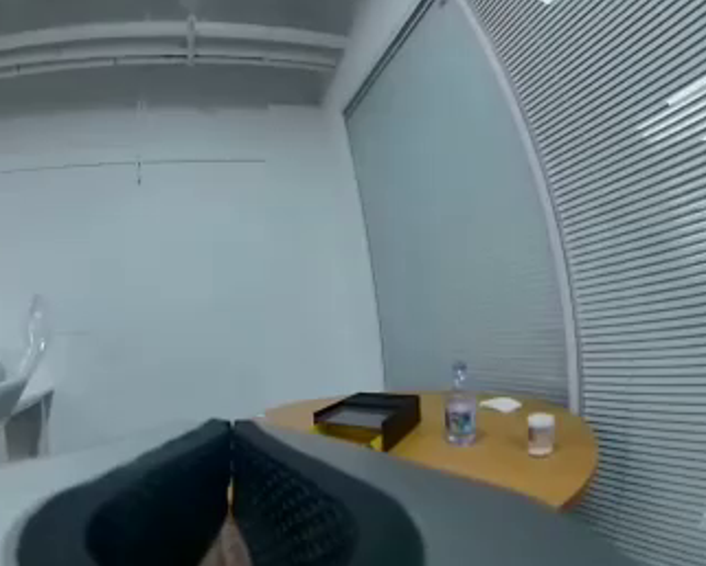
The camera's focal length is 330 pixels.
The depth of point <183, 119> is 1.95 metres.
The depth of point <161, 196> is 1.80 metres.
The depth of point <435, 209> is 1.56 metres.
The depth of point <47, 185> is 1.44 metres.
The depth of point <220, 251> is 1.92 metres.
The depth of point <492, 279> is 1.32 metres.
